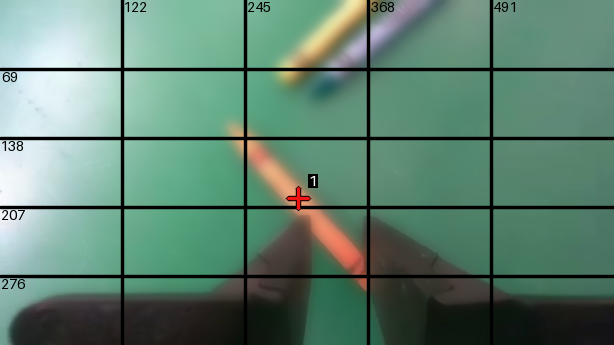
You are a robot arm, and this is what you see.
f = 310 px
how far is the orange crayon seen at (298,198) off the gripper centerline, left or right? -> left 15 mm
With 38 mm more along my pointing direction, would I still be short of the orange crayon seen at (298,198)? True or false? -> false
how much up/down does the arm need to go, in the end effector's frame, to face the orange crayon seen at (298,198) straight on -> up 4 mm
